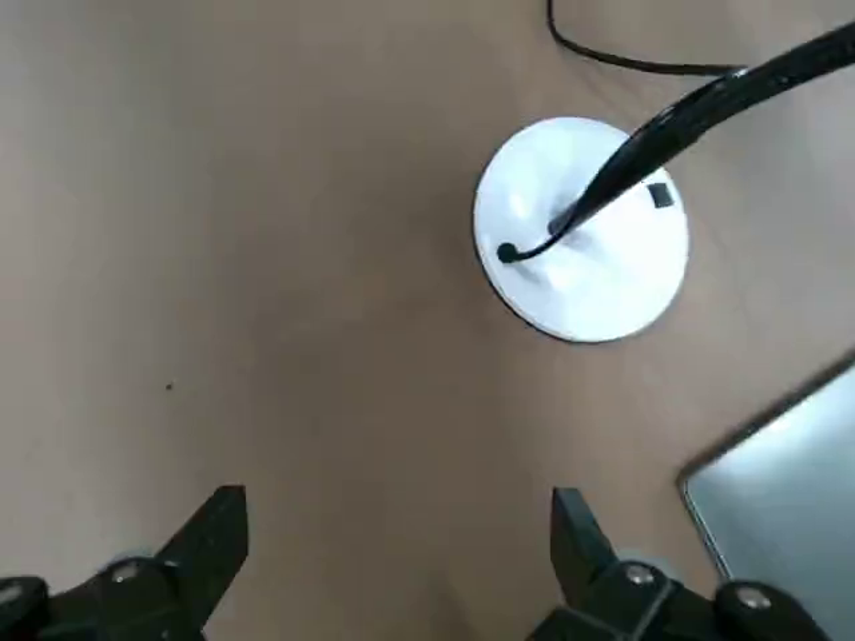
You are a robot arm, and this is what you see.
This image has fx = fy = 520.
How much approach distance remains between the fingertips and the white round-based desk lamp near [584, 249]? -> 17.0 centimetres.
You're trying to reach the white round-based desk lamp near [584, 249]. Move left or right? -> Right.
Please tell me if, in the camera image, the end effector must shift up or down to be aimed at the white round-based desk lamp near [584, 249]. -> Up.
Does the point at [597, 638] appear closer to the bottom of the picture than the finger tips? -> Yes.
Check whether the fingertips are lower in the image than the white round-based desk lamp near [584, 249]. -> Yes.
